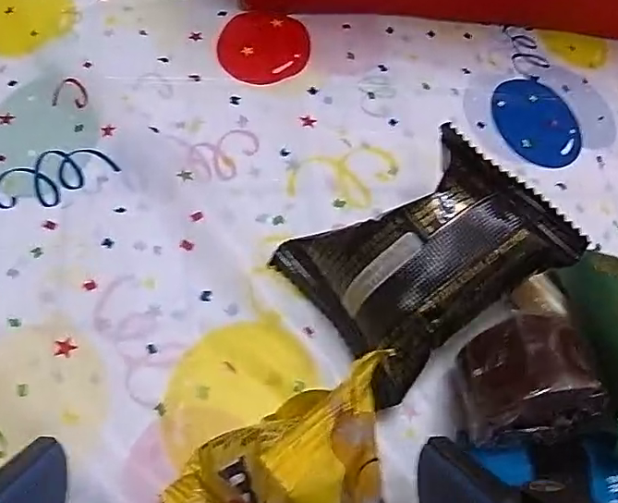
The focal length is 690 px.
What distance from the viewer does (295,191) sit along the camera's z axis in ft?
0.722

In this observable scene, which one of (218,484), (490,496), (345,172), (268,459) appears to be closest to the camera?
(490,496)

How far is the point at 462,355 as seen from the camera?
17.9cm

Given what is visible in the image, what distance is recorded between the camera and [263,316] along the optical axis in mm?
195

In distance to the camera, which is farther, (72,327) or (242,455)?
(72,327)

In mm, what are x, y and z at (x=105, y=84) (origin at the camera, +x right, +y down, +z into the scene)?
(-71, -60, 234)

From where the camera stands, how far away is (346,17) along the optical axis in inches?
10.64

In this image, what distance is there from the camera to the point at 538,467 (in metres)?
0.158

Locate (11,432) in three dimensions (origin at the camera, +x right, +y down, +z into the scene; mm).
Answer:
(-78, 47, 166)

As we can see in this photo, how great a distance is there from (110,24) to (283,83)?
7.3 cm

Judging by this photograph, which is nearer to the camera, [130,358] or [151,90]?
[130,358]

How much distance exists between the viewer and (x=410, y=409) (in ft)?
0.609

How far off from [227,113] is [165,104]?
22mm

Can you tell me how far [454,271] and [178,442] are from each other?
0.084 m

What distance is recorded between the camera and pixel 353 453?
0.143 metres

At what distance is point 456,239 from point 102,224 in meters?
0.105

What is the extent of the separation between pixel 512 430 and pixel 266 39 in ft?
0.560

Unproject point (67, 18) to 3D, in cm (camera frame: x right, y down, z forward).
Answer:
(-9.4, -9.4, 25.2)

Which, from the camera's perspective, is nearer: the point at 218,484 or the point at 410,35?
the point at 218,484

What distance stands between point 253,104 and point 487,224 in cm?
9.8

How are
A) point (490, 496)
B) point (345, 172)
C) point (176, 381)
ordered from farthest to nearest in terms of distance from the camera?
1. point (345, 172)
2. point (176, 381)
3. point (490, 496)

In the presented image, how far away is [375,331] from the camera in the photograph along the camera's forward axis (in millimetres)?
181

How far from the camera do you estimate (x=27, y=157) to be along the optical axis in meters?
0.214
